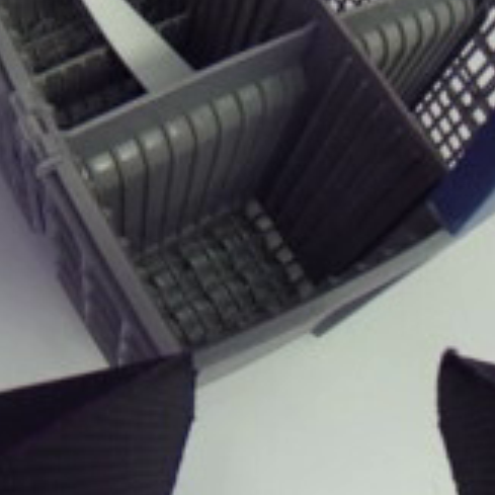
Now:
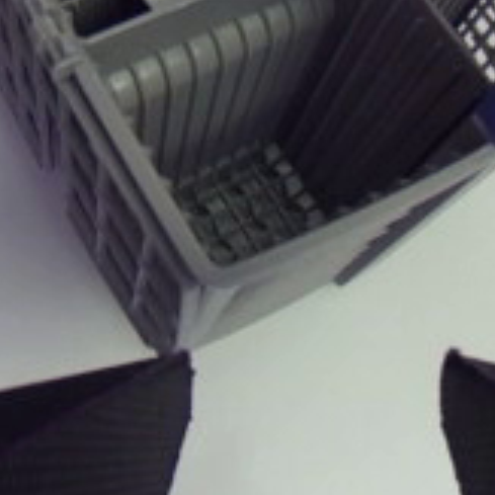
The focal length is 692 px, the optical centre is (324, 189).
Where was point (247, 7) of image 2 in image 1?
[220, 90]
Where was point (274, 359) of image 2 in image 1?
[259, 403]
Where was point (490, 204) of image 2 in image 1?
[467, 250]
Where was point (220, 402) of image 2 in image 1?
[208, 444]
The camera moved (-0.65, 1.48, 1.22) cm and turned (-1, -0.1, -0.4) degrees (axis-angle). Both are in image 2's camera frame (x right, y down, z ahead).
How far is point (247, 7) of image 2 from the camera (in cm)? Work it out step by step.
Same point in image 1: (220, 90)
Lens distortion: too large to triangulate
Depth ≈ 16.1 cm
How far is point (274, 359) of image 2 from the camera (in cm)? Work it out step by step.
Same point in image 1: (259, 403)
Lens distortion: too large to triangulate
Depth ≈ 22.8 cm
